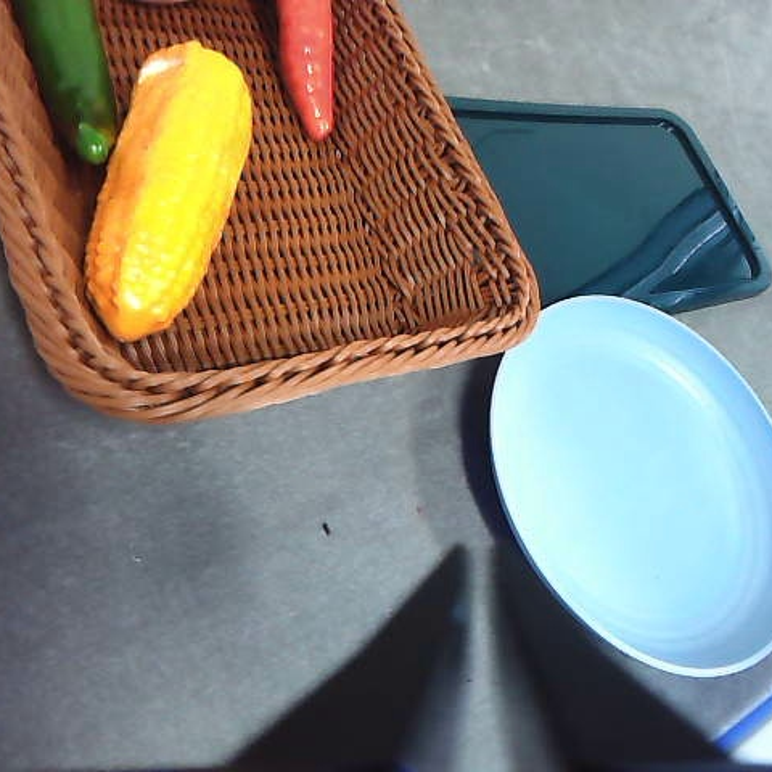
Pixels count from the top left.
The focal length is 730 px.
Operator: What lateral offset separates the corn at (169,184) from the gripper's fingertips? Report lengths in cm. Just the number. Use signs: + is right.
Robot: -11.8
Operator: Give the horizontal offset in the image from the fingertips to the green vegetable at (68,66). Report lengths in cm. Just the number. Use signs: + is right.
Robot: -17.1
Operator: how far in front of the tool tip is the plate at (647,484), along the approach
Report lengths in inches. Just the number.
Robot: 9.9
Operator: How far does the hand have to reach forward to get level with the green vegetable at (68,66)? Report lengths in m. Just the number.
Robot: 0.224
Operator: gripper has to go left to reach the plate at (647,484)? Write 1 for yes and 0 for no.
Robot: 0
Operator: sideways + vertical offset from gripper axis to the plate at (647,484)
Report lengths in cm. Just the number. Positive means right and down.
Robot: 8.9, 11.9
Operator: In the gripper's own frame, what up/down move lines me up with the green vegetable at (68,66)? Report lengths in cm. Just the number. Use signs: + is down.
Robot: -8.9
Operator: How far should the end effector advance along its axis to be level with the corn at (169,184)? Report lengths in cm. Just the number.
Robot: 18.0
